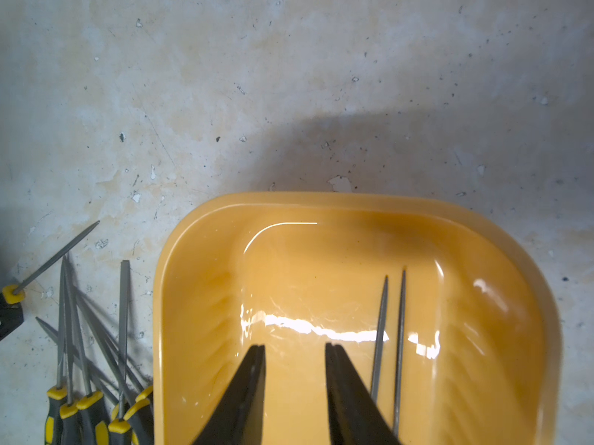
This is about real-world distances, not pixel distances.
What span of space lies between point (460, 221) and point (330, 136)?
94 mm

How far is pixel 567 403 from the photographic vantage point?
5.97 inches

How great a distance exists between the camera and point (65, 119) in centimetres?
20.2

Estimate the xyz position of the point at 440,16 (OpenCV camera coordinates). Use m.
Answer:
(0.083, -0.111, 0.145)

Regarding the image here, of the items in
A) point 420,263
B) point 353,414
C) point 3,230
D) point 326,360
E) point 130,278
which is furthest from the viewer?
point 3,230

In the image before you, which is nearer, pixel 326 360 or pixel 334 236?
pixel 326 360

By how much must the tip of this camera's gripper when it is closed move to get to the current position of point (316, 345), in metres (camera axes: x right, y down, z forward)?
(0.016, 0.030, 0.077)

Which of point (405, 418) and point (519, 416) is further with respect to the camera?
point (405, 418)

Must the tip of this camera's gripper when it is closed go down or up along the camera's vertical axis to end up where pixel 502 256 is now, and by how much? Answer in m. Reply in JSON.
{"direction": "up", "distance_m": 0.037}

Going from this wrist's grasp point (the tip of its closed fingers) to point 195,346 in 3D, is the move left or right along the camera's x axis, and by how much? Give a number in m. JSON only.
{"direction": "left", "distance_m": 0.056}

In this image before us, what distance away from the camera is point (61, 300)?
0.220 meters

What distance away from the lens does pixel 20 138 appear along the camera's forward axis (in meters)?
0.214

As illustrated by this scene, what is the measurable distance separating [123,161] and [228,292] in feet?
0.431

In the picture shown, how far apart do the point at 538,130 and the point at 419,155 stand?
61 millimetres

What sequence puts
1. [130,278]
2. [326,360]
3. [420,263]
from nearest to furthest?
[326,360], [420,263], [130,278]

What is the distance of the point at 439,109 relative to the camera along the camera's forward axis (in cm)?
15.0

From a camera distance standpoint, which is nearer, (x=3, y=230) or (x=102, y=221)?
(x=102, y=221)

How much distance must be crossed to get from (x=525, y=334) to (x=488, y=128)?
0.104 meters

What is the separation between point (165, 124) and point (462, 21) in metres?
0.203

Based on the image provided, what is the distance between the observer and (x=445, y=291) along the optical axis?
0.512 ft

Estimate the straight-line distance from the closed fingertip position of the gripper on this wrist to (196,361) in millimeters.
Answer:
81

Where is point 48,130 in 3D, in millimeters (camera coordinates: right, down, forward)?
(-217, -75, 207)

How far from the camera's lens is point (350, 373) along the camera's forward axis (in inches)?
3.19

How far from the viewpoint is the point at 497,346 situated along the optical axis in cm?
12.6

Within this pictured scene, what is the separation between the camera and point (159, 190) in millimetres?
191

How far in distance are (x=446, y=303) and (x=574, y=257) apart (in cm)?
6.9

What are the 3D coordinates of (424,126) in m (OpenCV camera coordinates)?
(0.076, -0.054, 0.152)
